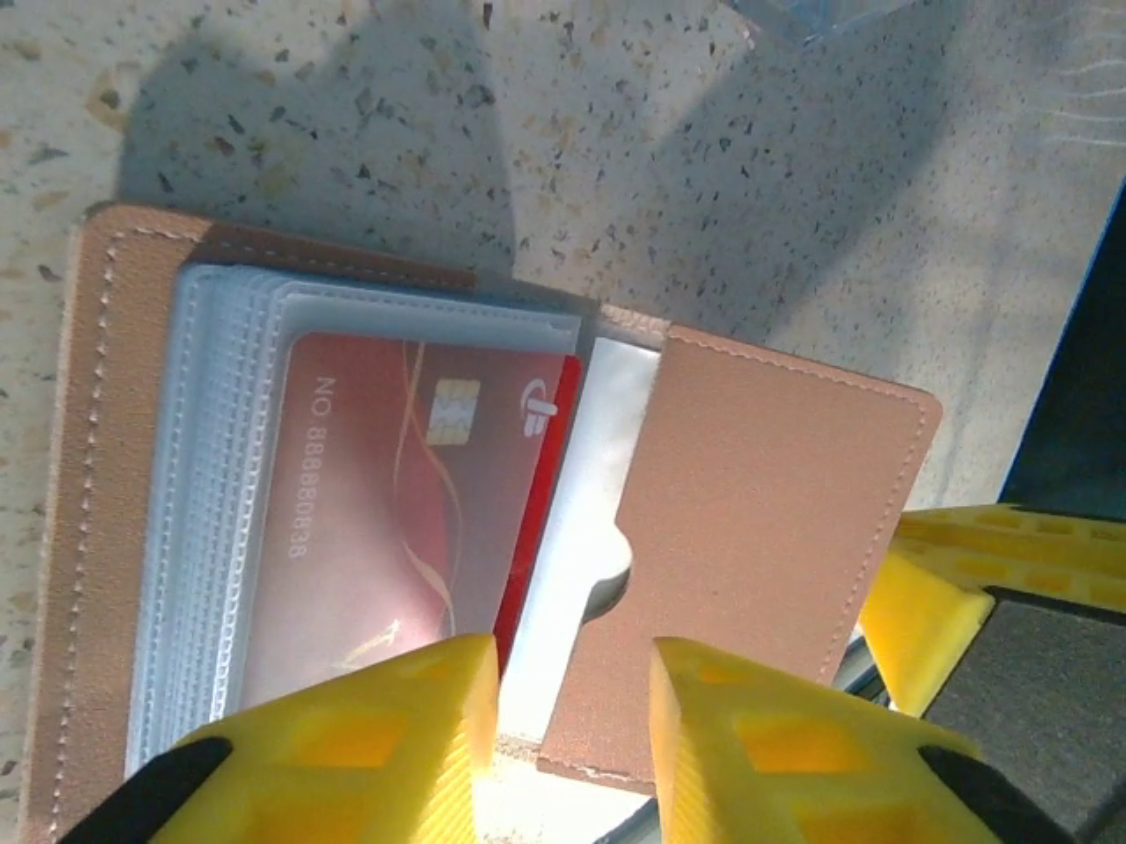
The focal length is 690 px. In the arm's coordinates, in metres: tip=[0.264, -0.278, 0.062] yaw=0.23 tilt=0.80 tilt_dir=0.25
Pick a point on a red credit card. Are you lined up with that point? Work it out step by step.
Red credit card: pixel (409, 440)
Where the gripper would land if it went straight down: (436, 568)
Offset right in the picture ≈ -0.003 m
Offset up in the picture ≈ 0.025 m
Picture right, in the arm's axes = (cos(yaw), sin(yaw)) = (cos(0.23), sin(0.23)) = (0.974, 0.228)
Picture up, in the arm's axes = (-sin(yaw), cos(yaw)) = (-0.228, 0.974)
Move = offset right * picture right + offset up * picture up = -0.003 * (0.974, 0.228) + 0.025 * (-0.228, 0.974) = (-0.009, 0.024) m
Target = tip + move = (0.264, -0.278) + (-0.009, 0.024) = (0.255, -0.254) m
Distance to move = sqrt((-0.009)^2 + 0.024^2) = 0.026 m
Lined up (within 0.02 m)? 0.026 >= 0.02, so no
